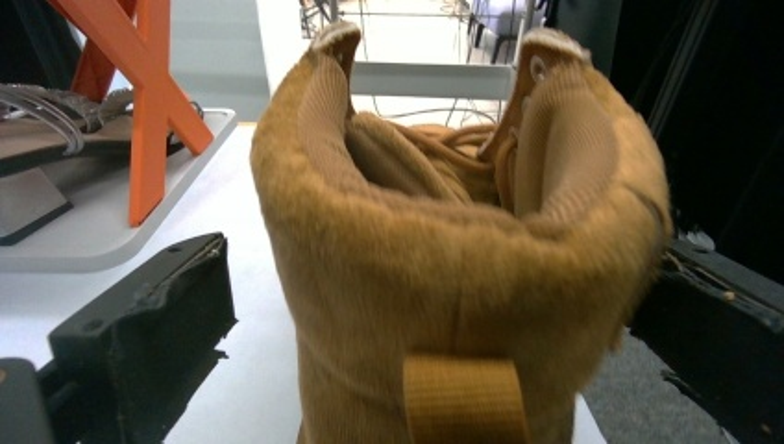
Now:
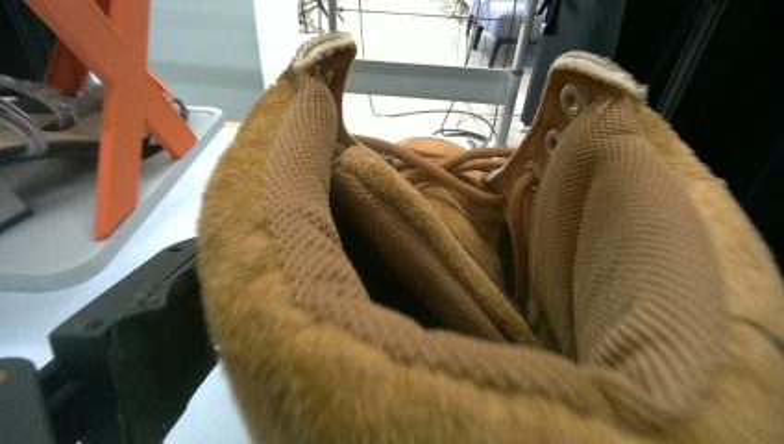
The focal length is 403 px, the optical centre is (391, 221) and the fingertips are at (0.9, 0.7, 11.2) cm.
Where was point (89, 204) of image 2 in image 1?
[122, 196]
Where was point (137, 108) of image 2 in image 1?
[162, 107]
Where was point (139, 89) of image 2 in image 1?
[164, 91]
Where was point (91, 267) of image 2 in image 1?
[128, 250]
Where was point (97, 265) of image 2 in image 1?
[132, 248]
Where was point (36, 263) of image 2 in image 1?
[78, 248]
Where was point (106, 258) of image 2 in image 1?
[140, 242]
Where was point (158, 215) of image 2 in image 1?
[182, 205]
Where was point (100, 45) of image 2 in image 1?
[130, 50]
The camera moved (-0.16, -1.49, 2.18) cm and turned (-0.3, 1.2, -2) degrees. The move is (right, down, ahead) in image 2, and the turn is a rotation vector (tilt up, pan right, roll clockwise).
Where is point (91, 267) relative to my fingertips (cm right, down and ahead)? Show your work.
Same point in image 1: (128, 250)
Lens distortion: small
Corrected for the turn = (128, 250) rotated by (0.3, -1.2, 2) degrees = (115, 239)
Disparity in y = 239 - 267 = -28 px
Pixels from centre = 239 - 221 = 18 px
Depth = (focal length * move down - pixels from centre * move ahead) / disparity = (403 * (-1.49) - 18 * 2.18) / (-28) = (-600.47 - 39.24) / (-28) = -639.71 / (-28) = 22.8 cm
Right of the camera = (x - centre x) * depth / focal length = (91 - 391) * 22.8 / 403 = -17.0 cm
Down from the camera = (y - centre y) * depth / focal length = (267 - 221) * 22.8 / 403 = 2.6 cm
Offset = (right, down, depth) - fingertips = (-17.0, 2.6, 22.8) - (0.9, 0.7, 11.2) = (-17.9, 1.9, 11.6) cm
Between the fingers? no
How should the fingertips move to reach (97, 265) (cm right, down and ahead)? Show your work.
Same point in image 1: (132, 248)
Lens distortion: small
Corrected for the turn = (132, 248) rotated by (0.3, -1.2, 2) degrees = (119, 237)
Disparity in y = 237 - 265 = -28 px
Pixels from centre = 237 - 221 = 16 px
Depth = (focal length * move down - pixels from centre * move ahead) / disparity = (403 * (-1.49) - 16 * 2.18) / (-28) = (-600.47 - 34.88) / (-28) = -635.35 / (-28) = 22.7 cm
Right of the camera = (x - centre x) * depth / focal length = (97 - 391) * 22.7 / 403 = -16.6 cm
Down from the camera = (y - centre y) * depth / focal length = (265 - 221) * 22.7 / 403 = 2.5 cm
Offset = (right, down, depth) - fingertips = (-16.6, 2.5, 22.7) - (0.9, 0.7, 11.2) = (-17.5, 1.8, 11.5) cm
Between the fingers? no
